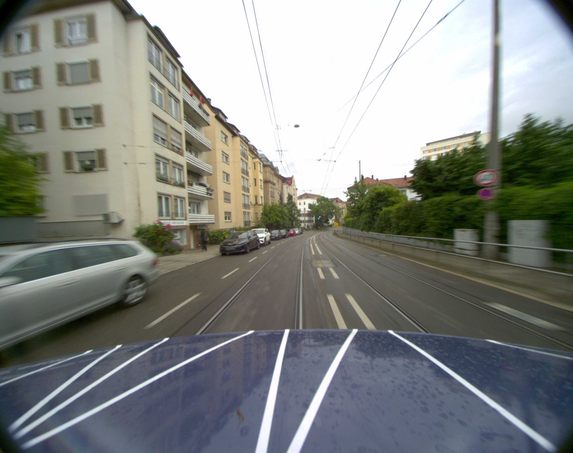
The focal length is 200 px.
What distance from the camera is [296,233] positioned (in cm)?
4221

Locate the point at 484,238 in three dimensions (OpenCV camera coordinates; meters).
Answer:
(7.83, 0.40, 7.99)

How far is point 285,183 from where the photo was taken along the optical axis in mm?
68452

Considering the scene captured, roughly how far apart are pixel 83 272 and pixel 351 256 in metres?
9.89

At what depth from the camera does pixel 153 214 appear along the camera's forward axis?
13.9m

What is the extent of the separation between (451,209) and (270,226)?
40095 millimetres

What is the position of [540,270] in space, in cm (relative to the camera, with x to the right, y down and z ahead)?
(751, 123, 598)

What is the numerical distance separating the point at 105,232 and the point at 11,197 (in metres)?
7.28

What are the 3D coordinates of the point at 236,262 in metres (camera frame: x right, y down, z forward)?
(-2.62, 1.72, 10.27)

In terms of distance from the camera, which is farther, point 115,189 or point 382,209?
point 382,209

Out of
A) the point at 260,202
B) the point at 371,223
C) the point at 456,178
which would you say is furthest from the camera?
the point at 260,202

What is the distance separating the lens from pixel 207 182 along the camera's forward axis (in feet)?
87.2

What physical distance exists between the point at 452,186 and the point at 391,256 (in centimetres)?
508

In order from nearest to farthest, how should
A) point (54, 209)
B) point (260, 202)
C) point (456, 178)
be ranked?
point (456, 178) → point (54, 209) → point (260, 202)

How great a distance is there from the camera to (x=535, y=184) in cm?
745

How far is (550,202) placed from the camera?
19.2 feet

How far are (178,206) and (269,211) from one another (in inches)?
983

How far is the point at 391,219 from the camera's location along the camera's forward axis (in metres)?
17.3

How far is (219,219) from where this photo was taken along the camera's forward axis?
26661 millimetres

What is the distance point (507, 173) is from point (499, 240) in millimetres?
2930

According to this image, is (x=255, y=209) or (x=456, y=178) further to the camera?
(x=255, y=209)

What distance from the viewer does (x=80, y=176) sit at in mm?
12989
